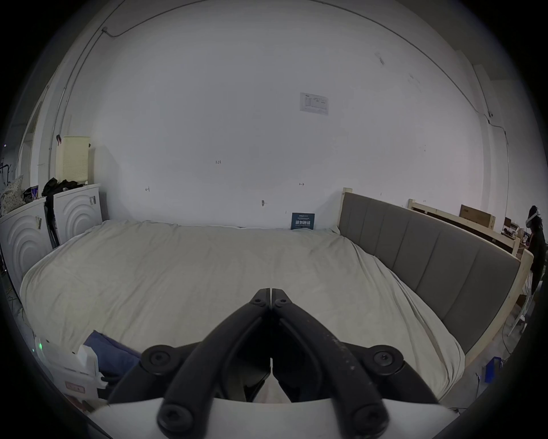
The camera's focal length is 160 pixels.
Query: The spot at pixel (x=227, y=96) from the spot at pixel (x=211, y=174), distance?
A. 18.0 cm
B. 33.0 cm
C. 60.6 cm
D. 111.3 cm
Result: C
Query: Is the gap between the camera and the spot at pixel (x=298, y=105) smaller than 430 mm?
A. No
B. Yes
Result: A
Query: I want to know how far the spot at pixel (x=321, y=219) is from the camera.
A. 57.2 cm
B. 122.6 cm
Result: B
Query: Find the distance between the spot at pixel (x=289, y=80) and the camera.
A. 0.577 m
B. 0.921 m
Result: B
